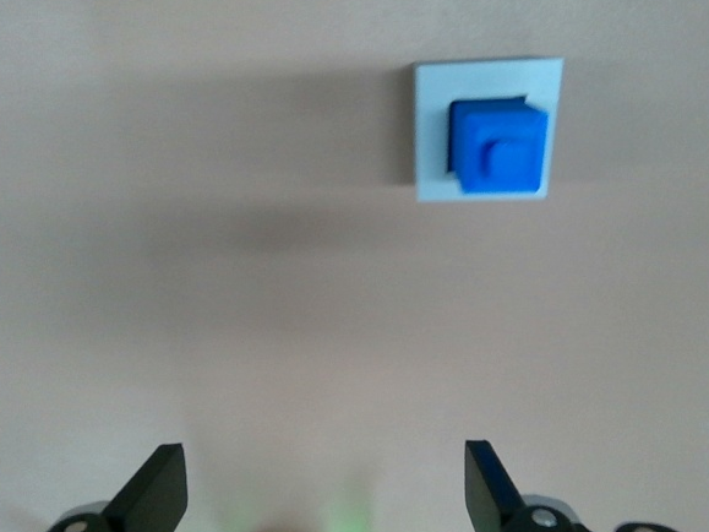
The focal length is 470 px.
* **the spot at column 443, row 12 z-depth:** 363 mm.
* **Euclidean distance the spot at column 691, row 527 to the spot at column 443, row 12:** 646 mm.
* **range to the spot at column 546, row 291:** 450 mm.
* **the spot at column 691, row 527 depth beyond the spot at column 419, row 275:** 104 mm.
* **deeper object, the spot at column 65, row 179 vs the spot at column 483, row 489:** The spot at column 65, row 179.
